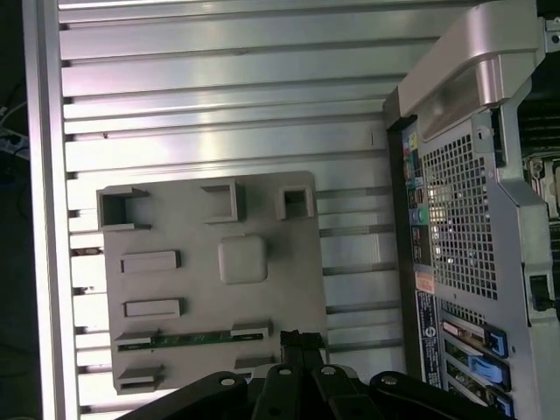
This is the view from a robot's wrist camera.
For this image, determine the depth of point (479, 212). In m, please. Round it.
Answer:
0.23 metres
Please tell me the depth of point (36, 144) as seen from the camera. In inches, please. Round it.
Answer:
14 inches
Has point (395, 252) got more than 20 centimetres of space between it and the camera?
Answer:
Yes
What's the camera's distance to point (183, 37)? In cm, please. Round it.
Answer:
36 centimetres
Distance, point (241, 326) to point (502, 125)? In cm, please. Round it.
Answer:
27 centimetres
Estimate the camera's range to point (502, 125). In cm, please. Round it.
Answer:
21 centimetres
